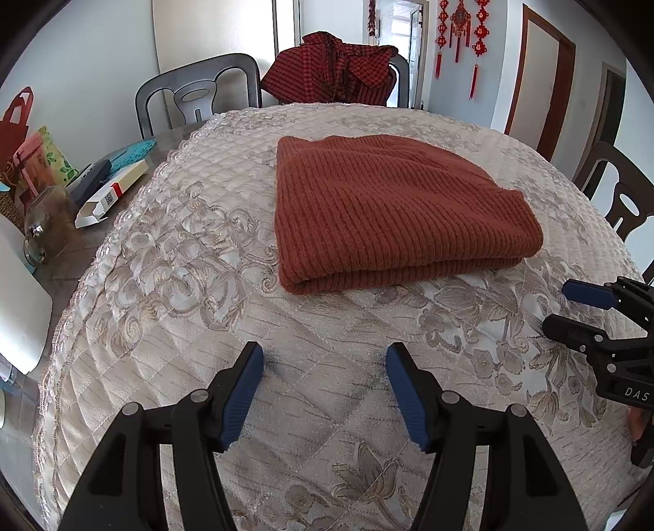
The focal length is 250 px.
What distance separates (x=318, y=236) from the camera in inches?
4.82

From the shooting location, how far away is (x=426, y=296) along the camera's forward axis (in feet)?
0.45

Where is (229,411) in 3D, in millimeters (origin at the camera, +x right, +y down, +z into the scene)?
(-30, 42, 69)

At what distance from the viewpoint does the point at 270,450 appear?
88mm

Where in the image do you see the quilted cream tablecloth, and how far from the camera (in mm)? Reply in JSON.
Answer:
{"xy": [311, 335], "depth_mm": 124}

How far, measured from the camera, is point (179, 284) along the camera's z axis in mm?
145

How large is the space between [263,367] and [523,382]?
142 mm

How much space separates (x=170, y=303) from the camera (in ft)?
0.44

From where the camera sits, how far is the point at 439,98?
7.200 ft

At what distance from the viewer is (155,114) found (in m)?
0.71

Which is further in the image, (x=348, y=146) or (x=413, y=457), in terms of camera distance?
(x=348, y=146)

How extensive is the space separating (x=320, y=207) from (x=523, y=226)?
133 mm

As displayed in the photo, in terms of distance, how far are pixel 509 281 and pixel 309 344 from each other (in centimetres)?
14.4

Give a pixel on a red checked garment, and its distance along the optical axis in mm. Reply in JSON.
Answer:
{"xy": [331, 70], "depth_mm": 544}

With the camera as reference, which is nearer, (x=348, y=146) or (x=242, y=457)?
(x=242, y=457)

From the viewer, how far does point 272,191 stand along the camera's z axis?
8.32 inches

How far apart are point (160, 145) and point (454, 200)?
1.719ft

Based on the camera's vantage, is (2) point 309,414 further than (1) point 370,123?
No

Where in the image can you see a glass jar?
(41, 229)

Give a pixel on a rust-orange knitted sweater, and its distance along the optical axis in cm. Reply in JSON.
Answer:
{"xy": [393, 213], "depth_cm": 12.5}

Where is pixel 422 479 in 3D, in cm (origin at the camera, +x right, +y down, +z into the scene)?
(4.3, 8.6, 7.7)
